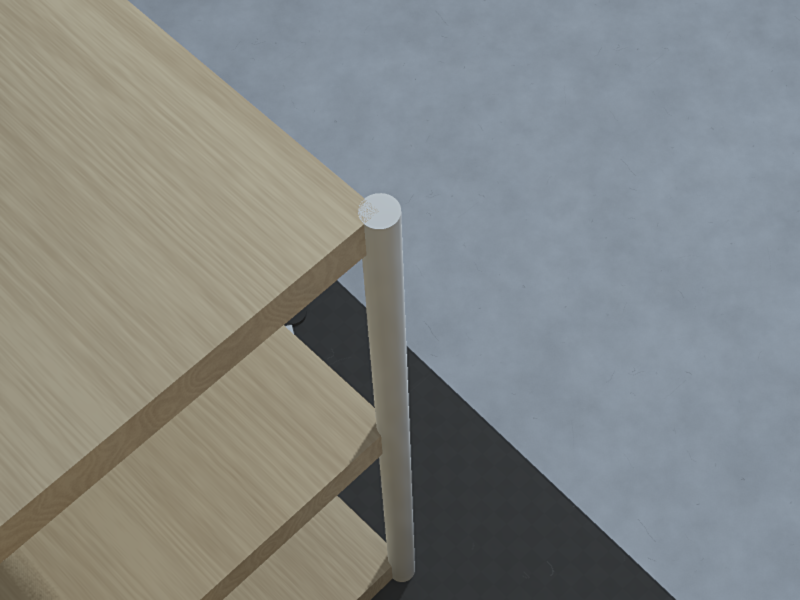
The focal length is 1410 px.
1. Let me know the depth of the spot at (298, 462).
The depth is 0.544 m.
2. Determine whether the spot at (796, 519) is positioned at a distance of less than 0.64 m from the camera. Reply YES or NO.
NO
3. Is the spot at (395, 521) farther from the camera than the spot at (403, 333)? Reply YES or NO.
YES
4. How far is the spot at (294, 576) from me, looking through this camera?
0.677 m, roughly.
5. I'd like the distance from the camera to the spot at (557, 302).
About 1.535 m.
